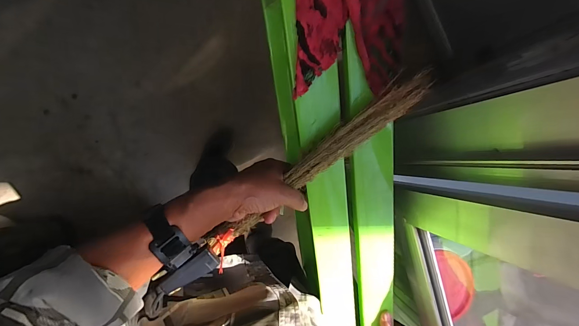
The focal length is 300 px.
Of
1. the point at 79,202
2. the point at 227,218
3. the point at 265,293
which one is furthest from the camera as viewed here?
the point at 79,202

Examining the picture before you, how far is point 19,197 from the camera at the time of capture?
131.2 centimetres

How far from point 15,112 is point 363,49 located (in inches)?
62.59

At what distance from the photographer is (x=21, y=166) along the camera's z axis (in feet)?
4.341

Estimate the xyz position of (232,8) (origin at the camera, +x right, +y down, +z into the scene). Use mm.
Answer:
(-241, -653, 1313)

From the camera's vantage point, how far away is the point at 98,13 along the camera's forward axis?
4.255ft

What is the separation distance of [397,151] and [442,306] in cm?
27.7

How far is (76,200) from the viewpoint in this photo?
132.4 centimetres

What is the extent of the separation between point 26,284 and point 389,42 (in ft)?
1.484

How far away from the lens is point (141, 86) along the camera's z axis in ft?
4.383

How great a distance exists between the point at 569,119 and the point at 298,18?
0.510 metres

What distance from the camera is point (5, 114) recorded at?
1.321 metres

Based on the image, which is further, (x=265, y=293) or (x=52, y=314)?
(x=265, y=293)

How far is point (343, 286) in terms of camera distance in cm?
54.5

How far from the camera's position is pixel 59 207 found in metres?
1.313

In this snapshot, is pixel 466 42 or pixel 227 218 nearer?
pixel 227 218

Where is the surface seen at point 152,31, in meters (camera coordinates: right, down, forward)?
(-0.575, -0.552, 1.306)

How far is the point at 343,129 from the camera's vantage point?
0.396m

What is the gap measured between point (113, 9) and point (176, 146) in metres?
0.619

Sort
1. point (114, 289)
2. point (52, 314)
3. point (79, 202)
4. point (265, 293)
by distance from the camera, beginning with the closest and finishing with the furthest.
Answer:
point (52, 314) < point (114, 289) < point (265, 293) < point (79, 202)

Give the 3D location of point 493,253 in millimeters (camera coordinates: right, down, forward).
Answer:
(412, 184, 604)

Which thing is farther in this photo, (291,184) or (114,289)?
(291,184)

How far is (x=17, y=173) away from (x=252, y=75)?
1107mm
